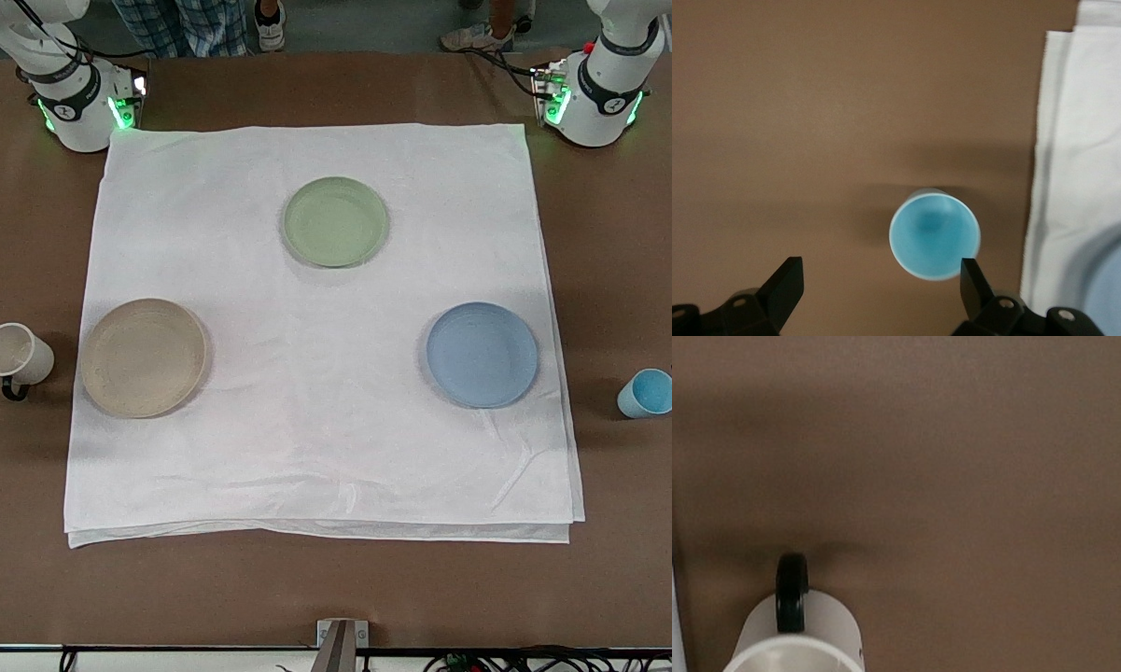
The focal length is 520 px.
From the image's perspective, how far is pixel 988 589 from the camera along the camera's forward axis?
38.2cm

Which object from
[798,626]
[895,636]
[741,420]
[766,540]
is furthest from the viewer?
[895,636]

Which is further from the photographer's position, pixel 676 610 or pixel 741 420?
pixel 676 610

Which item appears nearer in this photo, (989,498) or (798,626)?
(798,626)

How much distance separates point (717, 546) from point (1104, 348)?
0.288 m

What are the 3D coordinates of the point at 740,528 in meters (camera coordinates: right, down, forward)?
(-0.108, 0.017, 0.352)

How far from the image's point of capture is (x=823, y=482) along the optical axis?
351mm

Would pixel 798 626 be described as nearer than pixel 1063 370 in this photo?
Yes

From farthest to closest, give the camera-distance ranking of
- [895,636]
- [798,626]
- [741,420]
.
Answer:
[895,636]
[741,420]
[798,626]

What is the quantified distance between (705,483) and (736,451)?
31 mm

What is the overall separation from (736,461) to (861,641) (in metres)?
0.158

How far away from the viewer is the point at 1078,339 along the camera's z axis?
0.347 metres

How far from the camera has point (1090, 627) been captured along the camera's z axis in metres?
0.398

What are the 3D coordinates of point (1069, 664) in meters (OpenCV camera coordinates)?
(0.126, 0.119, 0.404)

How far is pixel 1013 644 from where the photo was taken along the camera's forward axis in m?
0.395

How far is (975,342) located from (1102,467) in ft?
0.399

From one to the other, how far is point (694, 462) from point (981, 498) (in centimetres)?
19.6

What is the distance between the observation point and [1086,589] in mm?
390

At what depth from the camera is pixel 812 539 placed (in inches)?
14.15

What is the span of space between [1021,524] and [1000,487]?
0.101 feet

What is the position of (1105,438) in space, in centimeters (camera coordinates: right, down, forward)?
(13.8, -4.4, 36.5)

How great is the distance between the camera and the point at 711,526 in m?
0.349

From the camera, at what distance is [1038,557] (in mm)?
380
